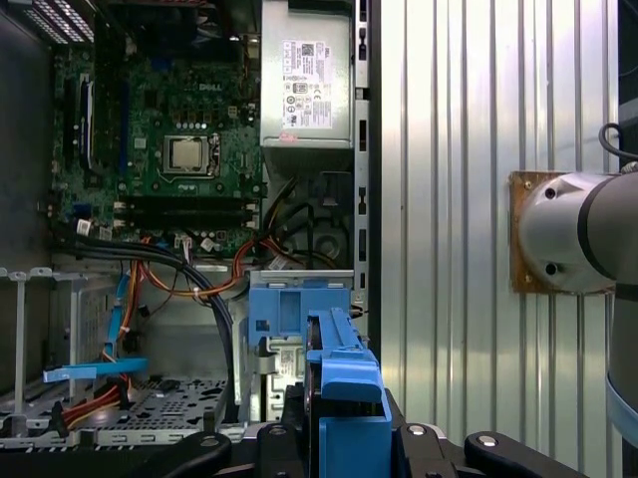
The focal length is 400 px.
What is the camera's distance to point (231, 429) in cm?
31.6

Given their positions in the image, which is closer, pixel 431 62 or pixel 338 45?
pixel 338 45

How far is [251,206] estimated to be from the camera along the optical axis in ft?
1.482

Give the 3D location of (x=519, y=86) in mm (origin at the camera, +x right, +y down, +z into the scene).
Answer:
(267, -210, 520)

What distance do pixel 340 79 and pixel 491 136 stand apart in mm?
273

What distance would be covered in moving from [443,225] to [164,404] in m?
0.381

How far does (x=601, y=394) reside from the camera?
20.30 inches

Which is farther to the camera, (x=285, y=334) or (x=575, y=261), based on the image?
(x=575, y=261)

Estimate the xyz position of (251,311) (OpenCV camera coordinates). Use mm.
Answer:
(-54, 54, 314)

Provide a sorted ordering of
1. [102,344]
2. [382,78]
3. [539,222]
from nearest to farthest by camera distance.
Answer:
[102,344], [539,222], [382,78]

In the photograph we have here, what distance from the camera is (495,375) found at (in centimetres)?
50.7

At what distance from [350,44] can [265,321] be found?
246mm

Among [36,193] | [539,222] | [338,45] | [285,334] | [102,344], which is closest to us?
[285,334]

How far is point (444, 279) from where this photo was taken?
19.84 inches

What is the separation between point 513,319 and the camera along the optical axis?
51.0 cm

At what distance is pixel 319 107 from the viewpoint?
1.103 feet

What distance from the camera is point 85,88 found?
39.3 centimetres

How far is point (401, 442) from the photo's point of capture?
10.4 centimetres

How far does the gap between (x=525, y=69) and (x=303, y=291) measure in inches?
17.55

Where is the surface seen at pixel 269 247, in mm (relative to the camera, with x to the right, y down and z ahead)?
(-54, 4, 426)

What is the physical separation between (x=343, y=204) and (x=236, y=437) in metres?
0.209

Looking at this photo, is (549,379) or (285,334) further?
(549,379)

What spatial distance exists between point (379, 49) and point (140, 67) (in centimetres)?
29.7
